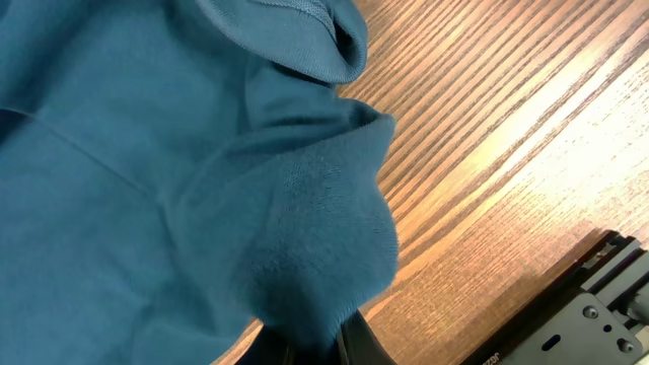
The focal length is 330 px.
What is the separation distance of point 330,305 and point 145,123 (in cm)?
20.8

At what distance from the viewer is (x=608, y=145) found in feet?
0.794

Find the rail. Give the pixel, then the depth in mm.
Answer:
(587, 303), 230 mm

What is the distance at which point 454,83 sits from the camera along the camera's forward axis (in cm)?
23.5

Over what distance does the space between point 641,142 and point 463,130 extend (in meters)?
0.133

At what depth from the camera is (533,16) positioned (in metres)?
0.229

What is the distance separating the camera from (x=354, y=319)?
0.070 m

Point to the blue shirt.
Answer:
(303, 233)

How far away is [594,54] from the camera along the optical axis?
23.2 cm

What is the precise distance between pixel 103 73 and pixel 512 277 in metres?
0.332

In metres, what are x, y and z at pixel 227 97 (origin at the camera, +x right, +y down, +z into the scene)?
(-0.065, -0.058, 0.229)

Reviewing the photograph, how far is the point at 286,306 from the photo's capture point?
0.259 feet

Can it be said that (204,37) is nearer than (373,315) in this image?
Yes

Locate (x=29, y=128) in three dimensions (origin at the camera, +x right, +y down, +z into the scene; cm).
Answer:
(-19.9, -3.6, 22.2)

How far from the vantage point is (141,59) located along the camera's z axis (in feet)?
0.712

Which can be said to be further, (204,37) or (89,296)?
(89,296)

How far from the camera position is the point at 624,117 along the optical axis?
0.239 m

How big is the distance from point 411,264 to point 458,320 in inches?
2.47
